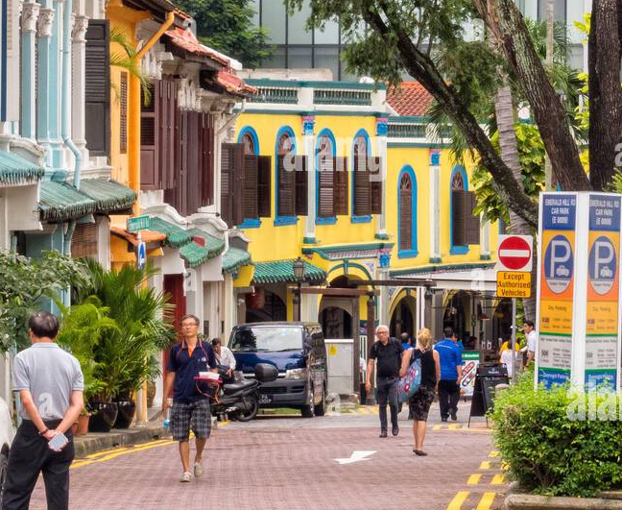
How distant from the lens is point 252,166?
5601cm

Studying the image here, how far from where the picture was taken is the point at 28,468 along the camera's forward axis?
13.3 m

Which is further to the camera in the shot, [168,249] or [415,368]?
[168,249]

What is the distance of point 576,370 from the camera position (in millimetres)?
17913

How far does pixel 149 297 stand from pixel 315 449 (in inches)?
151

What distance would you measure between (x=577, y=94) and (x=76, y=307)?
49.9ft

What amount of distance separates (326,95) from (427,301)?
411 inches

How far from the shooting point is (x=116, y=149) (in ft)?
120

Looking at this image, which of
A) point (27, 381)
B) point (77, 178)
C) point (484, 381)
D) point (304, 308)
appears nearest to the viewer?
point (27, 381)

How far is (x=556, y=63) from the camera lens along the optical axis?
34034 millimetres

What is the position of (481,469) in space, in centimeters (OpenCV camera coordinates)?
(199, 249, 2340)

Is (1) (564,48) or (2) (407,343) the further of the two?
(2) (407,343)

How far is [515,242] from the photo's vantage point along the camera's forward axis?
101 feet

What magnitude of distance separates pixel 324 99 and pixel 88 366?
117 ft

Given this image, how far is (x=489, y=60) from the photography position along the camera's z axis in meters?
24.2

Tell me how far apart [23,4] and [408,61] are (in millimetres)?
7689

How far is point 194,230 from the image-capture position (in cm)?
4510

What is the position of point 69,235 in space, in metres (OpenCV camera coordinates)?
(-3.87, -0.31, 32.18)

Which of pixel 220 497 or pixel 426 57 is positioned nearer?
pixel 220 497

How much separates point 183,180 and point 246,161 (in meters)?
11.3

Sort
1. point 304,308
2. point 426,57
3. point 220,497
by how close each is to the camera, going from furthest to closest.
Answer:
1. point 304,308
2. point 426,57
3. point 220,497

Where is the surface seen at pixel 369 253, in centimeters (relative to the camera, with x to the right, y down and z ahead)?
(189, -6, 6507)

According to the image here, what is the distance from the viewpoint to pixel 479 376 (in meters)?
38.0
